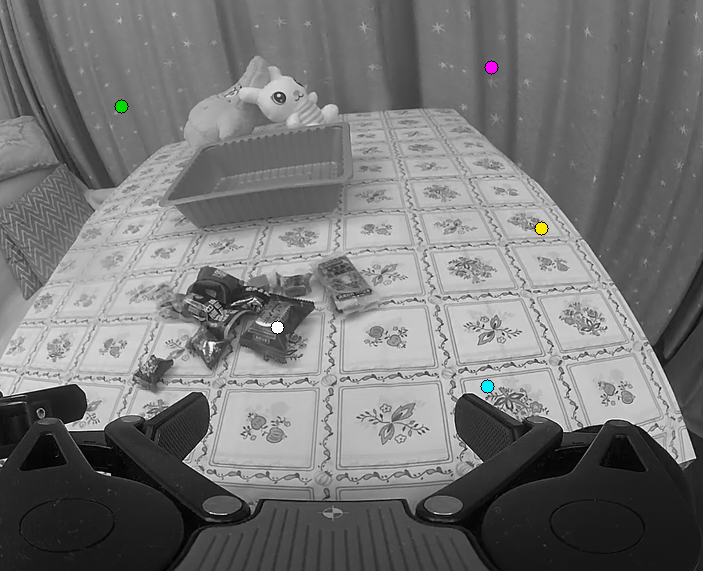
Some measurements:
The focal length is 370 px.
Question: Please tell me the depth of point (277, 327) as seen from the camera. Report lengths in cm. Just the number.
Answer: 32.9

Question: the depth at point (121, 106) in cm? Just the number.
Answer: 110.0

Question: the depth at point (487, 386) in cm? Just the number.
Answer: 29.1

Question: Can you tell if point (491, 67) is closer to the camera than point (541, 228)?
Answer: Nope

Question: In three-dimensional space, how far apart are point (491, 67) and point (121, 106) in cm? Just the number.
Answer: 124.5

